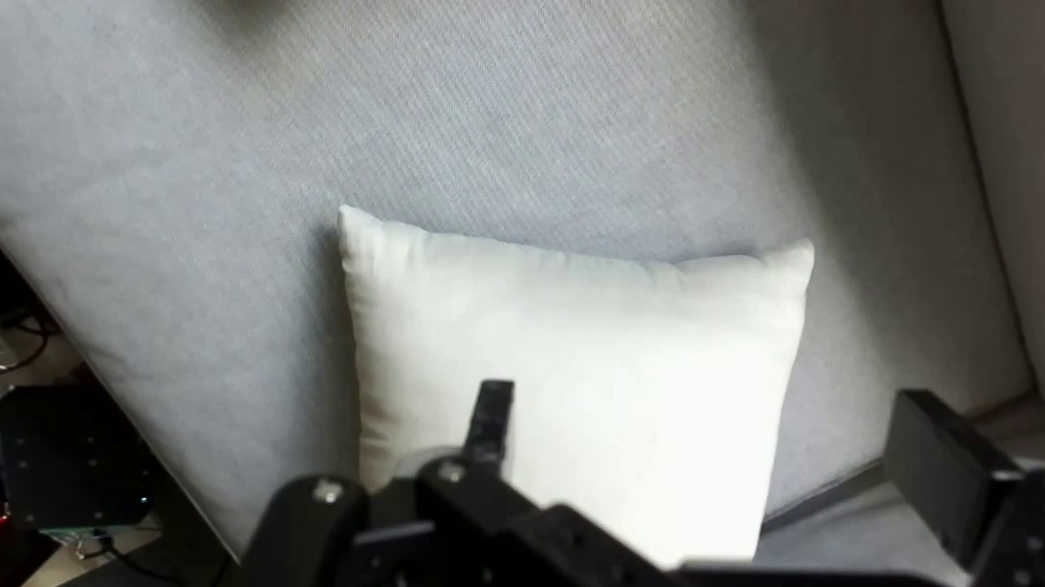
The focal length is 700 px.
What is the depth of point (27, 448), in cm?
74.7
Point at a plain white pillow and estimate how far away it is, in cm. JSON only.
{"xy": [580, 354], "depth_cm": 38.0}
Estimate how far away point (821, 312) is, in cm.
50.9
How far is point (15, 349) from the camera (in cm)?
75.9
